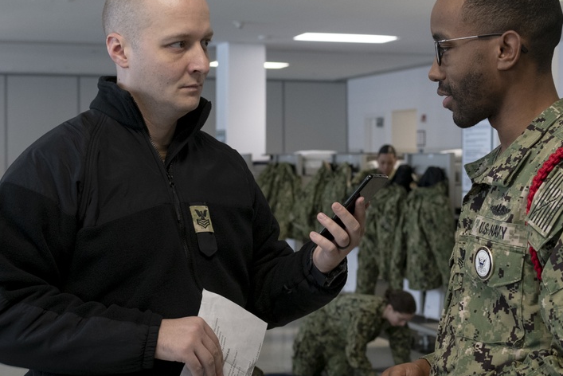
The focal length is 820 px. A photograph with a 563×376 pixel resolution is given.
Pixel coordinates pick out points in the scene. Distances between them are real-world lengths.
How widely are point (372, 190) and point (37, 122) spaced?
53.8ft

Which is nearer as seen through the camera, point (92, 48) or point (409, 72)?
point (92, 48)

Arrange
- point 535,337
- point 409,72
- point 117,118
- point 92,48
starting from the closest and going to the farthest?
point 535,337 → point 117,118 → point 92,48 → point 409,72

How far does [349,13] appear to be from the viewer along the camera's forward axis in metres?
9.60

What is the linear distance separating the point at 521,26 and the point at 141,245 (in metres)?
0.75

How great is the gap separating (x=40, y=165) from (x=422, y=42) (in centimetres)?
1117

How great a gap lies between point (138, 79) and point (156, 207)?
25cm

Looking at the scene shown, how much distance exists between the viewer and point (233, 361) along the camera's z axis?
1.50 meters

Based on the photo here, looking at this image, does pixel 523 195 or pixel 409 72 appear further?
pixel 409 72

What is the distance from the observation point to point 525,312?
4.22 feet

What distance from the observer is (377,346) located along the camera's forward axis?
752cm

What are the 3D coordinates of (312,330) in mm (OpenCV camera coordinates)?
(221, 1018, 5817)

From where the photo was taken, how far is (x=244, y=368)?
1.52 meters

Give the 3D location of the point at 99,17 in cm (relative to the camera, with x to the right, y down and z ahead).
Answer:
(-221, -207, 1006)

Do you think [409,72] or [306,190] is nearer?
[306,190]

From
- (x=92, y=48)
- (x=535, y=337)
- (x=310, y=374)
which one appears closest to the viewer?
(x=535, y=337)

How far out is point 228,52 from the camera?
1196 centimetres

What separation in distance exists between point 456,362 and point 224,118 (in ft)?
34.8

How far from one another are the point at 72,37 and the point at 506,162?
1124 centimetres

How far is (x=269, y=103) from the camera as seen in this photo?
18.2 m

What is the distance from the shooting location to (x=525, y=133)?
4.58ft

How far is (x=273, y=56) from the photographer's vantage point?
45.3ft

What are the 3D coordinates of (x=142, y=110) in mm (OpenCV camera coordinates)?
(-266, -149, 1589)
